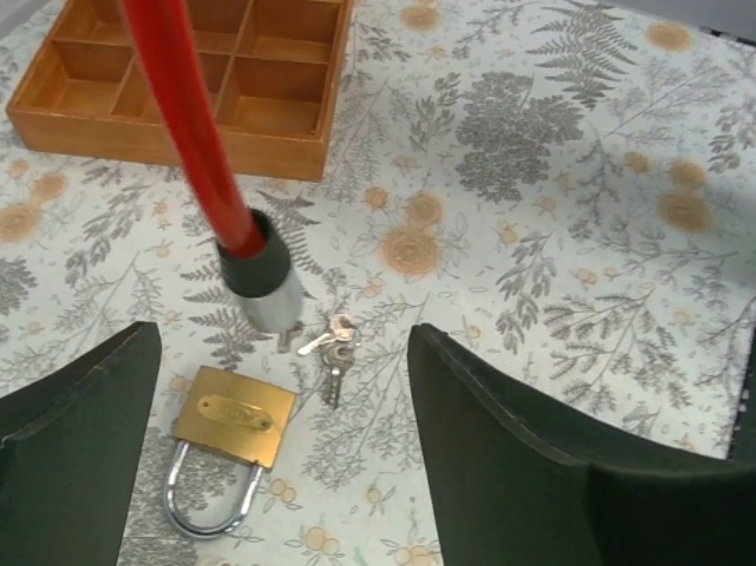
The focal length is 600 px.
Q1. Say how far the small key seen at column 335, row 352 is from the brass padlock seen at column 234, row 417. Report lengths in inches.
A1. approx 3.2 inches

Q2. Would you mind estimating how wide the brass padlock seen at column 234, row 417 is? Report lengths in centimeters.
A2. Best guess: 5.7 centimeters.

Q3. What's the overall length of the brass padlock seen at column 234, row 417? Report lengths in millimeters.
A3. Approximately 100 millimeters.

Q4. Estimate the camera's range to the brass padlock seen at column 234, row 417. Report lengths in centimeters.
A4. Its depth is about 37.1 centimeters.

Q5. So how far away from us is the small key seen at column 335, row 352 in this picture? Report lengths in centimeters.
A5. Close to 40.6 centimeters.

